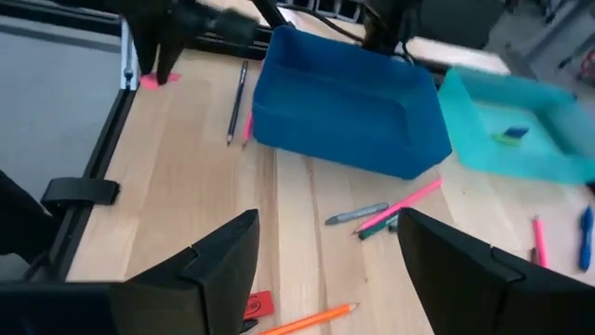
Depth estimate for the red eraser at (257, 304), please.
10.7 in
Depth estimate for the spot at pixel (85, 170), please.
12.3 in
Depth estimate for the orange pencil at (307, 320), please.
10.9 in
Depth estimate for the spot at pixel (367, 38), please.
19.4 in
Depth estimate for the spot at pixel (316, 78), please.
19.7 in
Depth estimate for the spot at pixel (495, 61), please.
28.2 in
